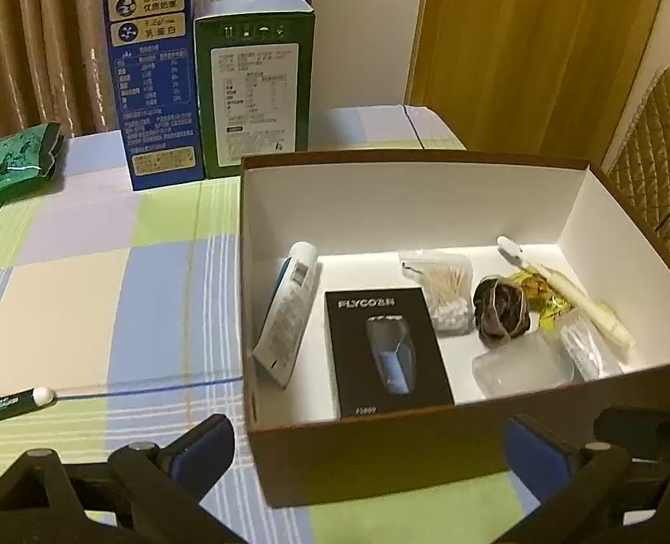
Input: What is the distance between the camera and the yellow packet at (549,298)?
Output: 41 cm
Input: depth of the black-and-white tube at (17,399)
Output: 32 cm
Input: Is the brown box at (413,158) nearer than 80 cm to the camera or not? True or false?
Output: true
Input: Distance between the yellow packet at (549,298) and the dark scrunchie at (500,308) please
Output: 8 cm
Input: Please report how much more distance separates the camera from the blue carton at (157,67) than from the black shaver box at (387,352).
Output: 11 cm
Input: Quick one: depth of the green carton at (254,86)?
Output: 48 cm
